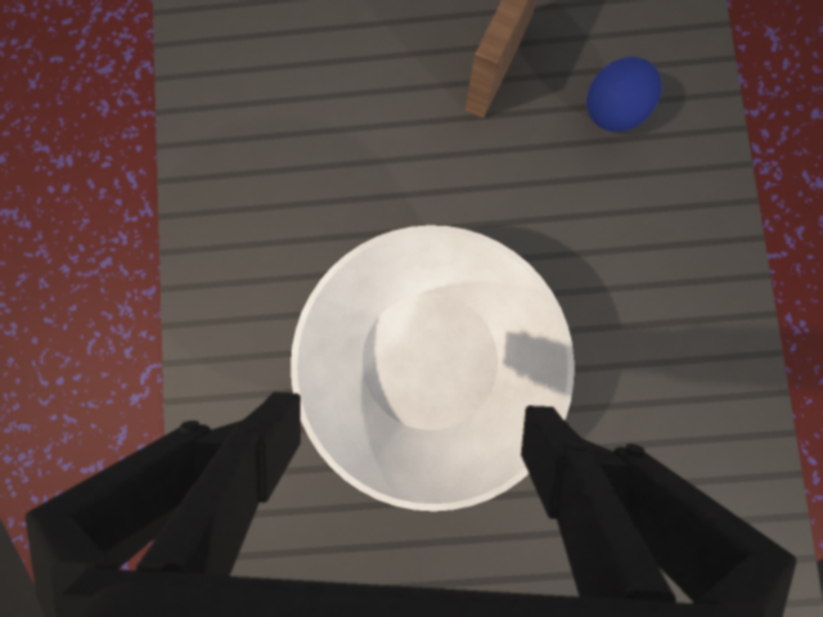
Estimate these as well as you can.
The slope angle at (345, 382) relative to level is 55°.
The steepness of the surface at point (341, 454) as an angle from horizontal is 56°.
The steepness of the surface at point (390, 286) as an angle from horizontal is 55°.
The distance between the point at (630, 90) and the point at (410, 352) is 8 in.
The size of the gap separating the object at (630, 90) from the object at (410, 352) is 4 in.
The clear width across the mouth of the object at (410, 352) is 5 in.
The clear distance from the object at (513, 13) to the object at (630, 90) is 2 in.
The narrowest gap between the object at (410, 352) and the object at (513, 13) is 3 in.
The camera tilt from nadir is 5°.
